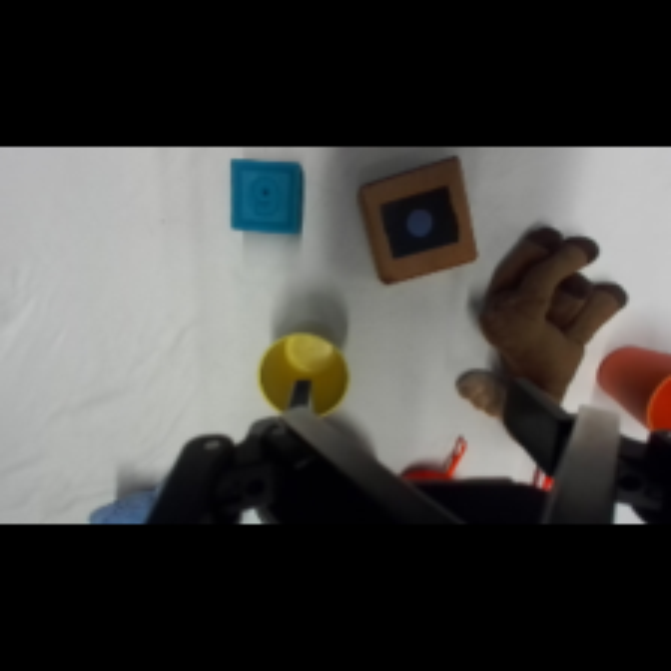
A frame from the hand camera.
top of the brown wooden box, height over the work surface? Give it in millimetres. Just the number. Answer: 38
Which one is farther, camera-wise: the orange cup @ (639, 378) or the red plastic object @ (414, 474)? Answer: red plastic object
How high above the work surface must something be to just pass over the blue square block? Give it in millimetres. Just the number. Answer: 49
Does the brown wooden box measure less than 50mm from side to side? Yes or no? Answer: no
